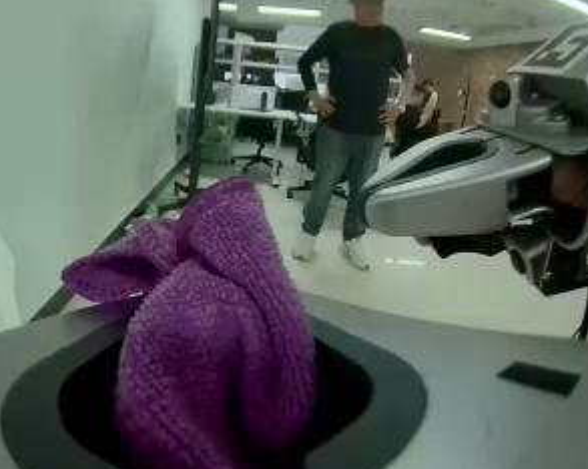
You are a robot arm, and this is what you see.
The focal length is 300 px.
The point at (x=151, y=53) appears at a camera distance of 1681 mm.
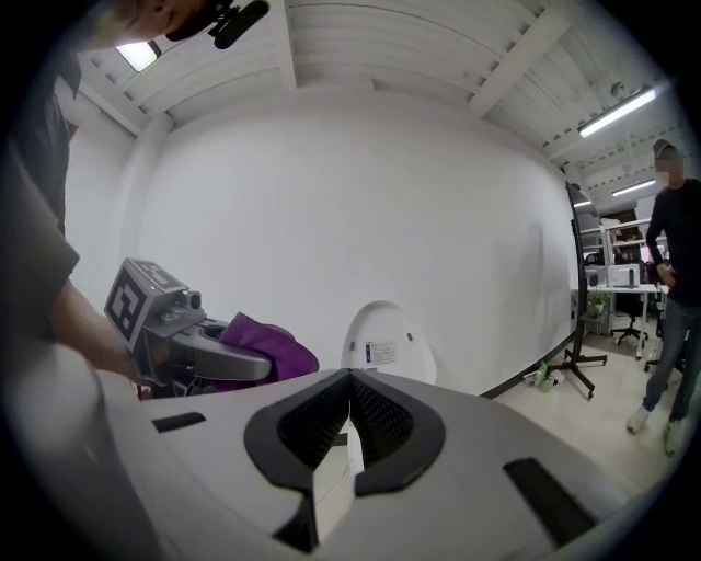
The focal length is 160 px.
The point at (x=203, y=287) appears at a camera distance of 735 mm.
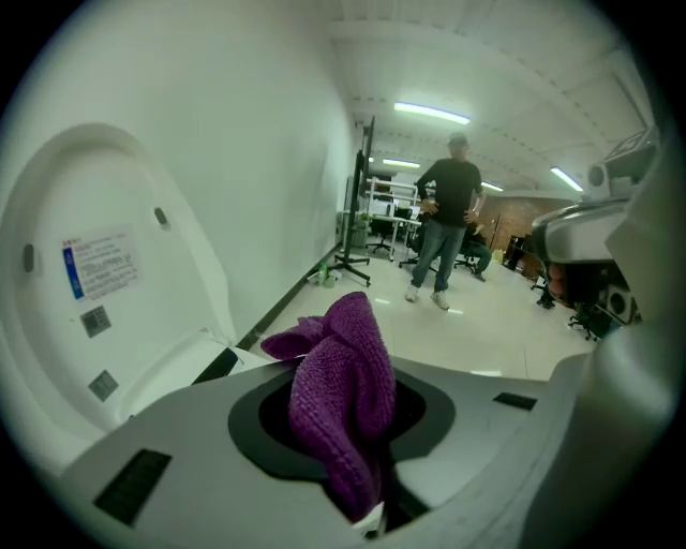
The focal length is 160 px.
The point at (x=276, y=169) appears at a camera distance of 866 mm.
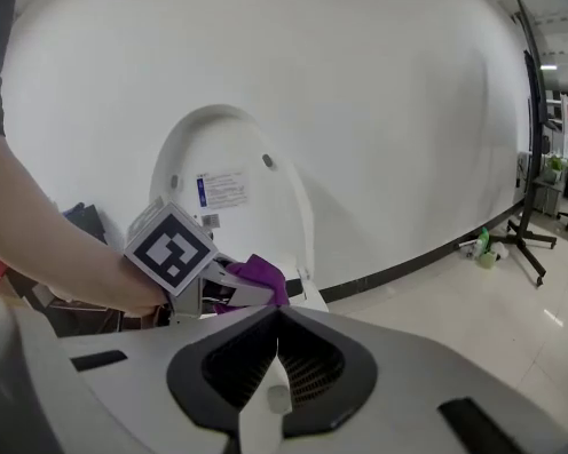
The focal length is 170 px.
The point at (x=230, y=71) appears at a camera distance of 462 mm.
